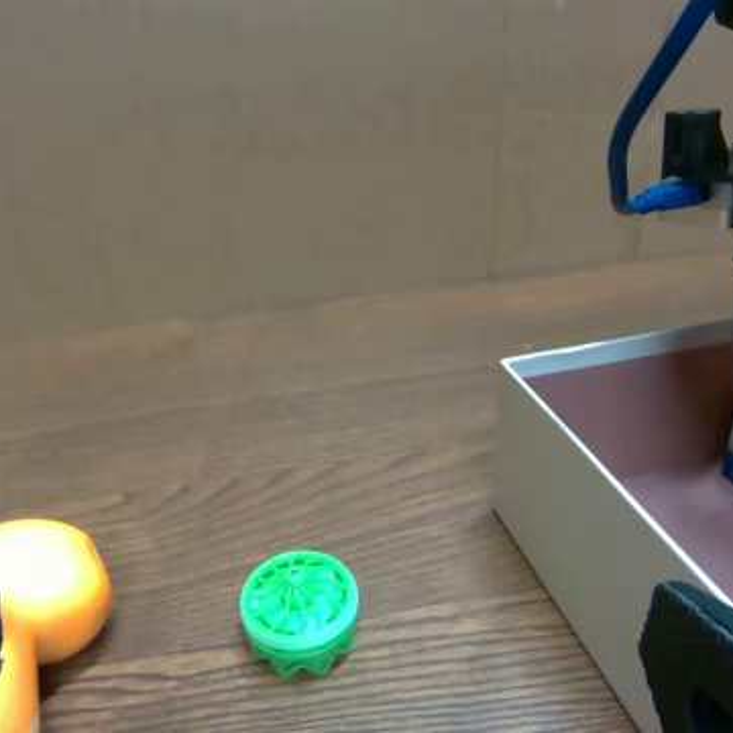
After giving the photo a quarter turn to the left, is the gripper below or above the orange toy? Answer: above
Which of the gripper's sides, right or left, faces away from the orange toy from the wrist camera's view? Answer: right
